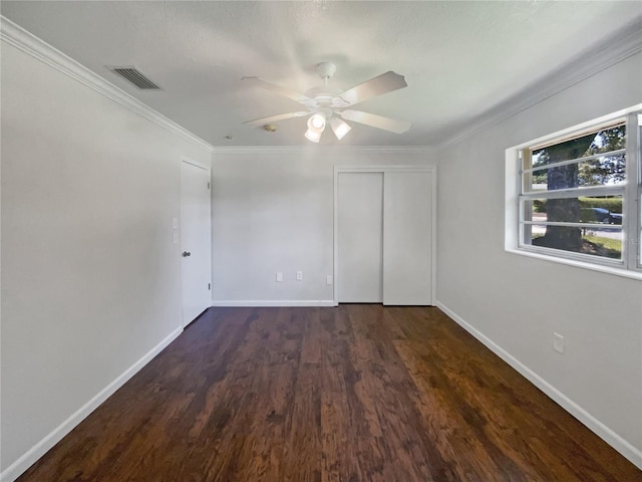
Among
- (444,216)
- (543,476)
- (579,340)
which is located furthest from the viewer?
(444,216)

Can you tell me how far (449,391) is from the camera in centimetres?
226

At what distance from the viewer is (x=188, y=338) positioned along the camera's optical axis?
324 cm

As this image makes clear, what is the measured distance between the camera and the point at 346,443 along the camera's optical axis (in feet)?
5.78

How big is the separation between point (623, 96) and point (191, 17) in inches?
90.9

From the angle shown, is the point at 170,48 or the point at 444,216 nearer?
the point at 170,48

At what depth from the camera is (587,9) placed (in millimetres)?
1401

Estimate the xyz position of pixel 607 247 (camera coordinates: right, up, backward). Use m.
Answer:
(1.82, -0.04, -1.94)

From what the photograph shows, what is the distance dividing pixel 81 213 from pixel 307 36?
1739 mm

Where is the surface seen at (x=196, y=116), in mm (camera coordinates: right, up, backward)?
(-1181, 1171, -2879)

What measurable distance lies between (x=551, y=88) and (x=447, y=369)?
2.26 metres

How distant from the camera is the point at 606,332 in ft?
5.87

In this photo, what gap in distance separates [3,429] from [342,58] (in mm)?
2606

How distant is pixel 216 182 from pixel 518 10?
3701 millimetres

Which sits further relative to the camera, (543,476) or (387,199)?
(387,199)

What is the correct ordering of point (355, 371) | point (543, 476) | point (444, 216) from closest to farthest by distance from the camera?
1. point (543, 476)
2. point (355, 371)
3. point (444, 216)

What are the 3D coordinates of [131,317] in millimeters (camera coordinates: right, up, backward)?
(-1551, -629, -2498)

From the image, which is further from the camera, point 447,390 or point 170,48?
point 447,390

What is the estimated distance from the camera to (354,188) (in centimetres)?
434

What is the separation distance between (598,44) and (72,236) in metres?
3.23

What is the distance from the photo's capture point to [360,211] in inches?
172

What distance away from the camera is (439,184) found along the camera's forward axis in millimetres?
4176

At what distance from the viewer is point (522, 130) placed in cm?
248
